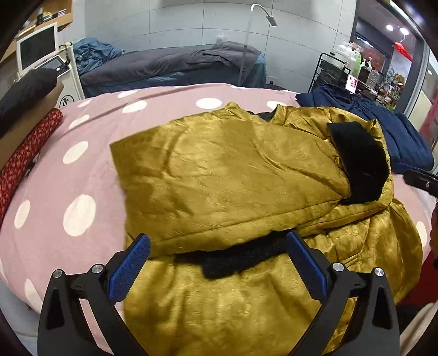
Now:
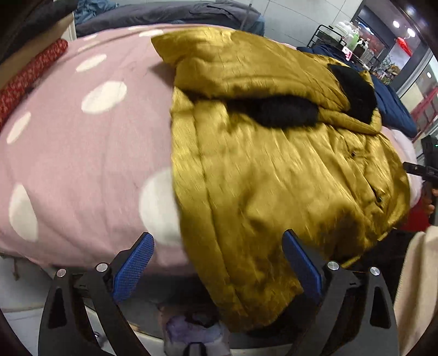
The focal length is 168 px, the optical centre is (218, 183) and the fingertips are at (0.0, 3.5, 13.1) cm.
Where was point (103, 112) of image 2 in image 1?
[77, 236]
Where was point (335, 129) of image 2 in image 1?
[326, 234]
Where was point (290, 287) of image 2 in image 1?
out of view
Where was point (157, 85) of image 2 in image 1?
[120, 207]
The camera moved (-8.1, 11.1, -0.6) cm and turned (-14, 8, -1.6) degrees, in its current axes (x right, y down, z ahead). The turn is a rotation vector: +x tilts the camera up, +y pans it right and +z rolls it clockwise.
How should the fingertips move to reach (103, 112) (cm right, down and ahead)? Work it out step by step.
Match in image 1: (77, 236)
Lens distortion: too large to triangulate
Depth ~ 14.9 cm
Right of the camera ~ -13.5 cm
Down from the camera ~ -8.2 cm
Offset = (right, down, depth) - fingertips = (-13.5, -8.2, 14.9) - (0.0, 3.5, 13.1) = (-13.5, -11.7, 1.8) cm
Between the fingers? no
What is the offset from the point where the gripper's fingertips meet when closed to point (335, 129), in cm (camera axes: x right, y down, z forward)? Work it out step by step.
Match in image 1: (326, 234)
Lens distortion: too large to triangulate
Depth ~ 21.0 cm
Right of the camera ~ 18.6 cm
Down from the camera ~ -8.6 cm
Offset = (right, down, depth) - fingertips = (18.6, -8.6, 21.0) - (0.0, 3.5, 13.1) = (18.6, -12.1, 7.9) cm
Between the fingers? no
